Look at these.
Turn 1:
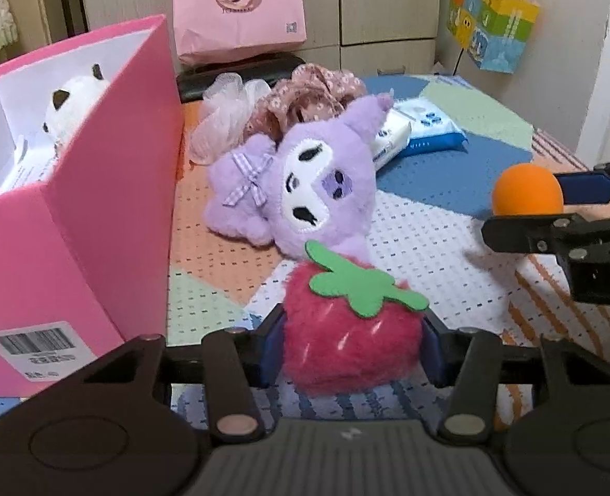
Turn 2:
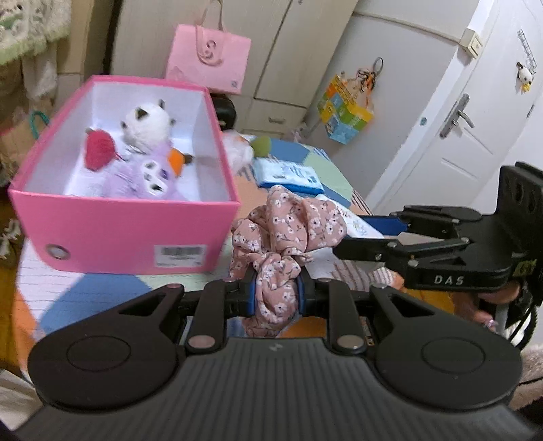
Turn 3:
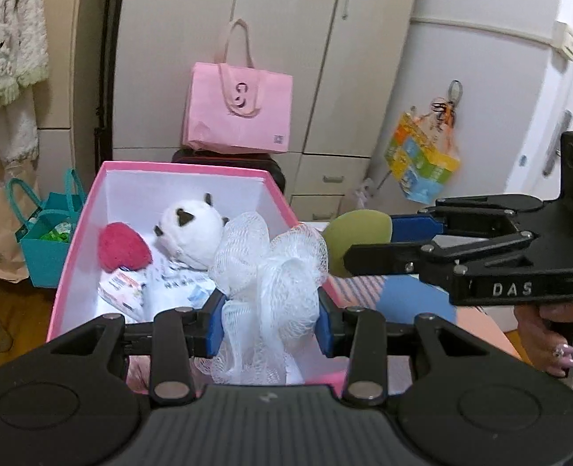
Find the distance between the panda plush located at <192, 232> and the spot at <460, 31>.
110.8 centimeters
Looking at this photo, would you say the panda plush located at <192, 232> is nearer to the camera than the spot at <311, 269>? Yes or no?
no
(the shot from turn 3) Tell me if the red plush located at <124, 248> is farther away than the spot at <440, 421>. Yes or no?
yes
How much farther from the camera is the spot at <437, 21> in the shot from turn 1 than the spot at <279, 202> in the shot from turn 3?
68.2 centimeters
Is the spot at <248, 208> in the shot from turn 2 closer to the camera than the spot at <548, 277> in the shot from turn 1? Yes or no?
no
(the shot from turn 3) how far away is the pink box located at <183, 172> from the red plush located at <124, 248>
11.3 centimeters
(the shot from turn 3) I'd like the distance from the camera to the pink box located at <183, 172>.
37.2 centimeters
